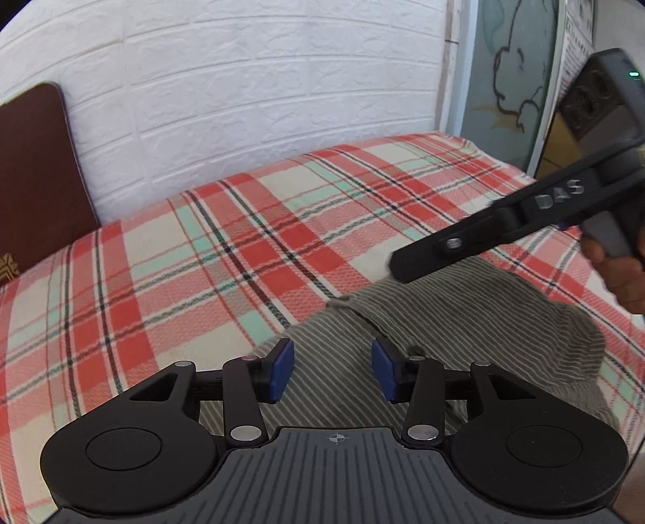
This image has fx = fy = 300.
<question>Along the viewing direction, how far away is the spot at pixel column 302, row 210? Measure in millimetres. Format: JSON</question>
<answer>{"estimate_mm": 347}</answer>
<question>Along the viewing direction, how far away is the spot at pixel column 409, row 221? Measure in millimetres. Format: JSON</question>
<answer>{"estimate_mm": 342}</answer>
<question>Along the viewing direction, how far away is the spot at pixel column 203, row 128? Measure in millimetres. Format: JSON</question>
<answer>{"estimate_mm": 377}</answer>
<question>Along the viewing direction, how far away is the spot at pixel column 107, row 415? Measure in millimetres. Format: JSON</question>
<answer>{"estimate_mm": 54}</answer>
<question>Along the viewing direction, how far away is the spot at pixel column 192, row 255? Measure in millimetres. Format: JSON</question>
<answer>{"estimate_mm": 287}</answer>
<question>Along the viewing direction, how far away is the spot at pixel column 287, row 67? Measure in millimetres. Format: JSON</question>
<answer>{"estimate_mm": 395}</answer>
